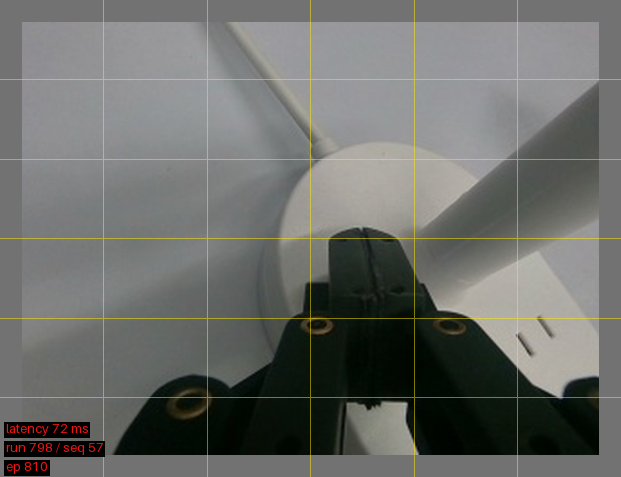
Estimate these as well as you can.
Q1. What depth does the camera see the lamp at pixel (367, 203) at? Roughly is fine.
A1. 13 cm

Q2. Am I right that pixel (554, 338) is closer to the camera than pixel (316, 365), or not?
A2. nope

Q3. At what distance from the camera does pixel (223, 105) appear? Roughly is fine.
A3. 16 cm

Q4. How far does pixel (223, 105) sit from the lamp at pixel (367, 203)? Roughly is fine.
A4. 8 cm

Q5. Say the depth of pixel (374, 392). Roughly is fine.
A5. 8 cm

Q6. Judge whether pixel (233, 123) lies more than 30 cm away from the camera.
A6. nope

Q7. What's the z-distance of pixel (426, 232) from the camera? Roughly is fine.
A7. 10 cm

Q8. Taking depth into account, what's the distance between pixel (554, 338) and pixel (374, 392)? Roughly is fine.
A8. 9 cm

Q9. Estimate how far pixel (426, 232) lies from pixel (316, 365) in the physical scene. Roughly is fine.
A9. 5 cm

